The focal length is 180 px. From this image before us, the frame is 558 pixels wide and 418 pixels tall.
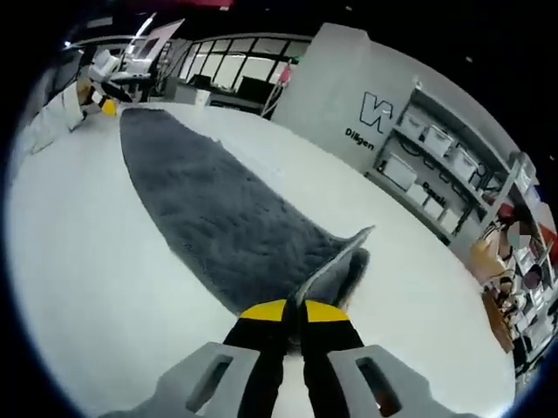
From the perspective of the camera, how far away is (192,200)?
18.6cm

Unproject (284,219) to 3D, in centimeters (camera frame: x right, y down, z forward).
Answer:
(-0.5, 0.3, 23.1)

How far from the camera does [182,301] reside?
11.2 centimetres

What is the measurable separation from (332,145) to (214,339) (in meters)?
2.694

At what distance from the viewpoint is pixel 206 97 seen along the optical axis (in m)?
0.665

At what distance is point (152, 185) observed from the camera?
0.585 feet

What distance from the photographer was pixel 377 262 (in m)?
0.273

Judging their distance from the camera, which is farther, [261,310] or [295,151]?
[295,151]

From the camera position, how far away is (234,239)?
0.173m

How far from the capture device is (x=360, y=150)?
7.493 feet

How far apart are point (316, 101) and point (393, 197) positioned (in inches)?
68.54

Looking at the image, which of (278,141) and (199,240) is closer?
(199,240)

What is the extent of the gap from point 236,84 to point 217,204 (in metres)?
4.682

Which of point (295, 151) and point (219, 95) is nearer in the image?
point (295, 151)

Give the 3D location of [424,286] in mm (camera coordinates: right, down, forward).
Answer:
(272, 141, 279)

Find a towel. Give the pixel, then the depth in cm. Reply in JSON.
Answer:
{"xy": [218, 209], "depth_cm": 19.3}

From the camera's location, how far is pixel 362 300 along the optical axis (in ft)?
0.634

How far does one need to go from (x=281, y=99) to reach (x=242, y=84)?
1477 millimetres
